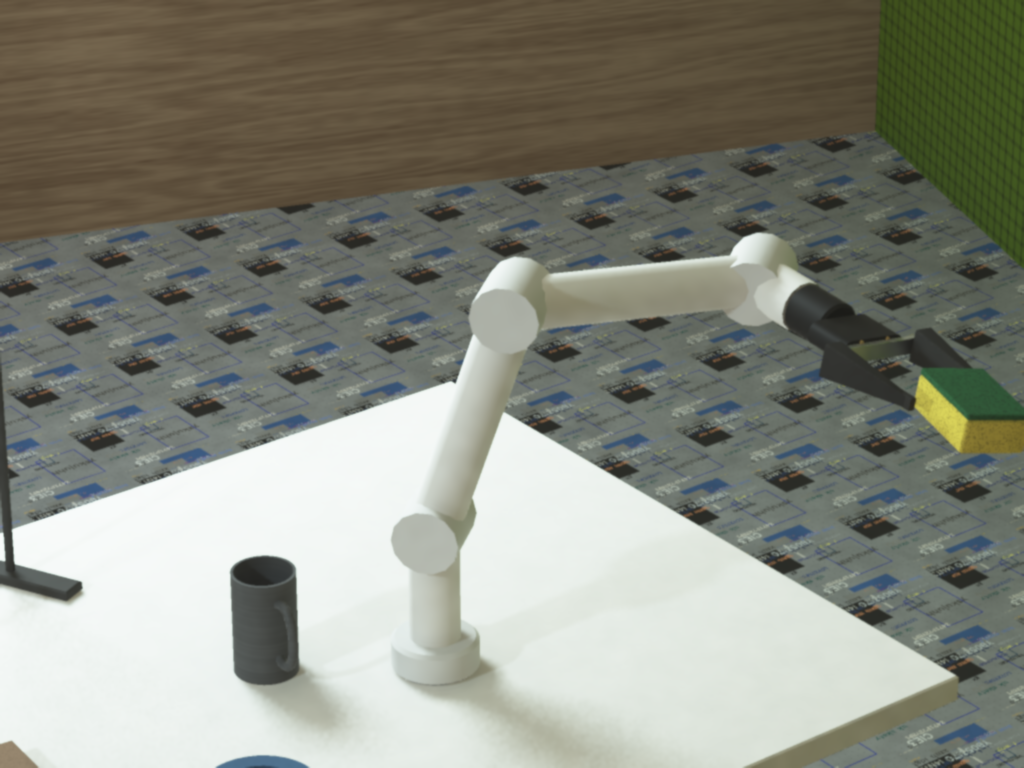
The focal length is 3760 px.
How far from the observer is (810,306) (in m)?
3.643

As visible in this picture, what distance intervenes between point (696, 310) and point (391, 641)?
0.458 m

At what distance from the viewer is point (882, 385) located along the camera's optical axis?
11.544 ft

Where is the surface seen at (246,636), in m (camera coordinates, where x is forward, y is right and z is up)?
(3.746, -0.265, -0.252)

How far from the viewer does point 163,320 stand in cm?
674.3

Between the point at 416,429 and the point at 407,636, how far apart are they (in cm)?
53.0

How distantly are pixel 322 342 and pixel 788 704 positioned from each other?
3018 mm

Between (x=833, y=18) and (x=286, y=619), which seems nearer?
(x=286, y=619)

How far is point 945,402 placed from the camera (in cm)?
348.9

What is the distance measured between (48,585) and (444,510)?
48.7 centimetres

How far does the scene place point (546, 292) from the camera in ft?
11.783

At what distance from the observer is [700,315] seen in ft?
22.172

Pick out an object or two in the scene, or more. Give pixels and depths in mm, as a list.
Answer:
- sponge (971, 410): 3459 mm

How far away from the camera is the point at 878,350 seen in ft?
11.834

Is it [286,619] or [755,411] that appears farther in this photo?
[755,411]

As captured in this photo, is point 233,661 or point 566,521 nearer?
point 233,661

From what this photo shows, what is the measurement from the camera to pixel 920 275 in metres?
6.912

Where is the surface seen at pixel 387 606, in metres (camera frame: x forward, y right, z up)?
(3.908, -0.129, -0.231)
